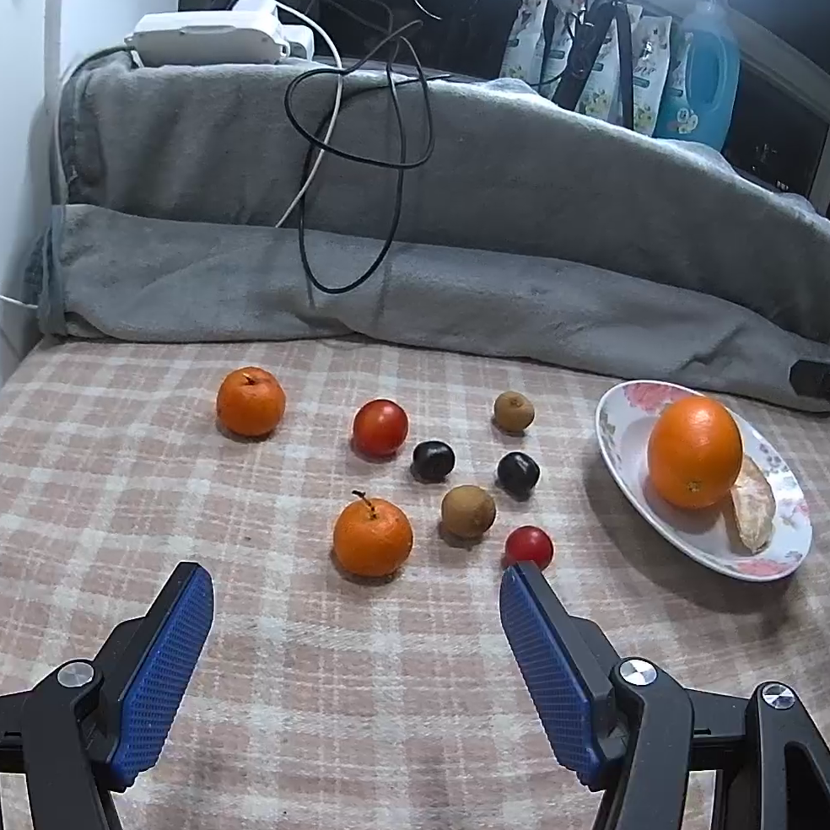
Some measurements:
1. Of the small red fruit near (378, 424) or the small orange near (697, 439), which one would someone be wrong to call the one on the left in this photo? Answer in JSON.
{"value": "the small orange"}
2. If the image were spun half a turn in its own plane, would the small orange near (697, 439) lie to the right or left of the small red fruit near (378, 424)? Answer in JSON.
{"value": "left"}
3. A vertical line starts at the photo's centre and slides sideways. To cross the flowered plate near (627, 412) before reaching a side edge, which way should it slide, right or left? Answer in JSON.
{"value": "right"}
